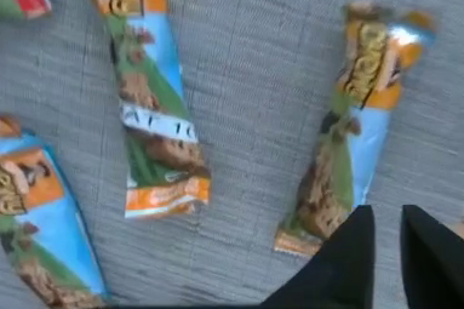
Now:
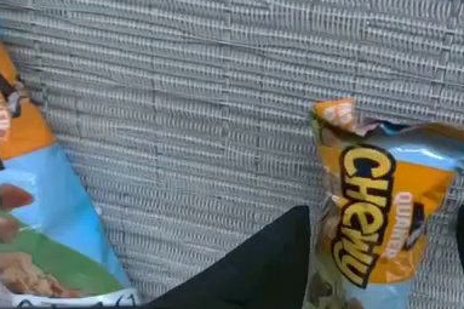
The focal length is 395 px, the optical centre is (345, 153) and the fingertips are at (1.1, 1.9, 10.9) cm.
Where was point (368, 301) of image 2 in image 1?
[364, 120]
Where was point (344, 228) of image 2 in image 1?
[355, 72]
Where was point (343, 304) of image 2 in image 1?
[347, 124]
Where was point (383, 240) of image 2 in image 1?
[376, 78]
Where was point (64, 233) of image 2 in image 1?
[165, 70]
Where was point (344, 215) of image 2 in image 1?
[356, 64]
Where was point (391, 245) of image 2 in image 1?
[381, 82]
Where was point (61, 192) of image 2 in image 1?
[166, 44]
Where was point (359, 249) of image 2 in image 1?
[361, 84]
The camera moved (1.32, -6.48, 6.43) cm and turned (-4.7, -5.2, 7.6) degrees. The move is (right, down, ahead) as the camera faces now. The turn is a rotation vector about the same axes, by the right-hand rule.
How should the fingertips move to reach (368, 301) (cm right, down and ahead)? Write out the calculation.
Match in image 1: (364, 120)
Lens distortion: small
Corrected for the turn = (364, 120) rotated by (4.7, 5.2, -7.6) degrees = (394, 82)
Shift in y = 82 - 301 = -219 px
Pixels from centre = 82 - 153 = -71 px
Depth = (focal length * move down - pixels from centre * move ahead) / shift = (395 * (-6.48) - (-71) * 6.43) / (-219) = (-2559.6 - (-456.53)) / (-219) = -2103.07 / (-219) = 9.6 cm
Right of the camera = (x - centre x) * depth / focal length = (368 - 345) * 9.6 / 395 = 0.6 cm
Down from the camera = (y - centre y) * depth / focal length = (301 - 153) * 9.6 / 395 = 3.6 cm
From the fingertips = (right, down, depth) - fingertips = (0.6, 3.6, 9.6) - (1.1, 1.9, 10.9) = (-0.5, 1.7, -1.3) cm
Between the fingers? maybe
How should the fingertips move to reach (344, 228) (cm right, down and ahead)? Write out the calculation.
Match in image 1: (355, 72)
Lens distortion: small
Corrected for the turn = (355, 72) rotated by (4.7, 5.2, -7.6) degrees = (378, 34)
Shift in y = 34 - 228 = -194 px
Pixels from centre = 34 - 153 = -119 px
Depth = (focal length * move down - pixels from centre * move ahead) / shift = (395 * (-6.48) - (-119) * 6.43) / (-194) = (-2559.6 - (-765.17)) / (-194) = -1794.43 / (-194) = 9.2 cm
Right of the camera = (x - centre x) * depth / focal length = (344 - 345) * 9.2 / 395 = 0.0 cm
Down from the camera = (y - centre y) * depth / focal length = (228 - 153) * 9.2 / 395 = 1.7 cm
From the fingertips = (right, down, depth) - fingertips = (0.0, 1.7, 9.2) - (1.1, 1.9, 10.9) = (-1.1, -0.2, -1.7) cm
Between the fingers? yes
